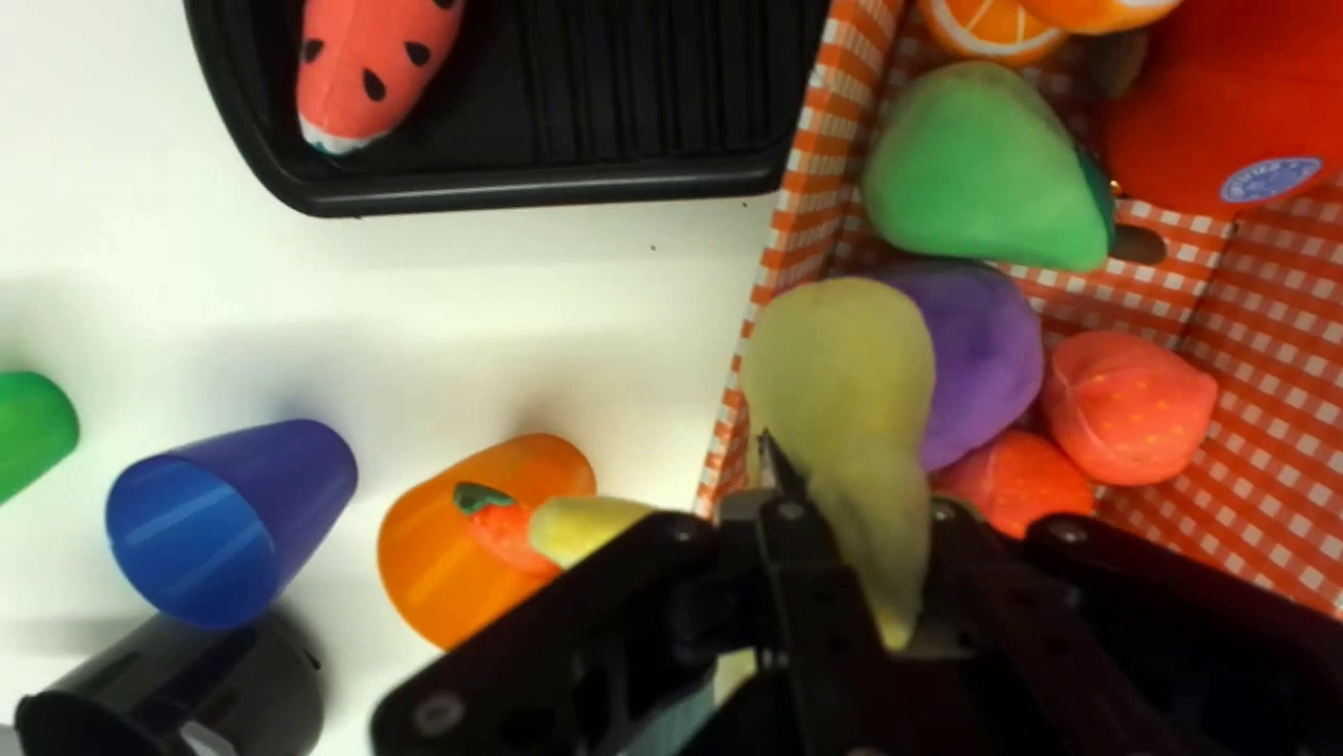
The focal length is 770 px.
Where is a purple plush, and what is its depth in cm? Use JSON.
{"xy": [987, 357], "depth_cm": 23.9}
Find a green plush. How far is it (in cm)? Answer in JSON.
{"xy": [975, 168], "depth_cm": 22.3}
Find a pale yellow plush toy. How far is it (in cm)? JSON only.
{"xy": [840, 368], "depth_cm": 14.6}
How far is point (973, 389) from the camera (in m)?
0.242
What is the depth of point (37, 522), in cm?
43.7
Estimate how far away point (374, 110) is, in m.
0.290
